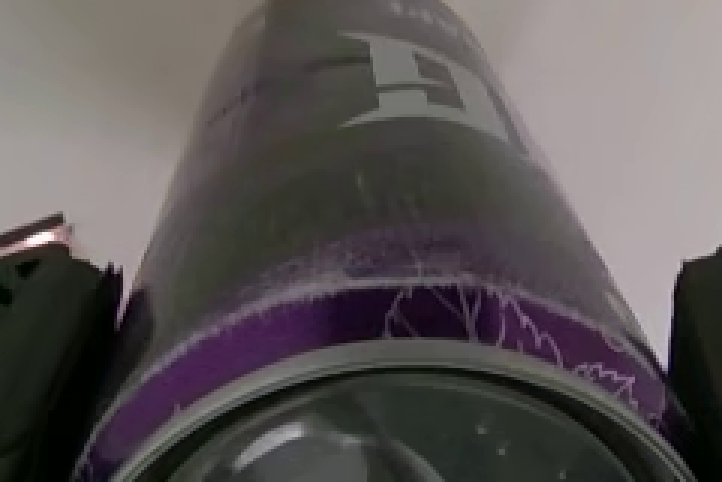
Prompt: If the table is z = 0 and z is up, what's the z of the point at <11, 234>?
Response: 0.0 cm

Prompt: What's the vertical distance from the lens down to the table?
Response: 25.1 cm

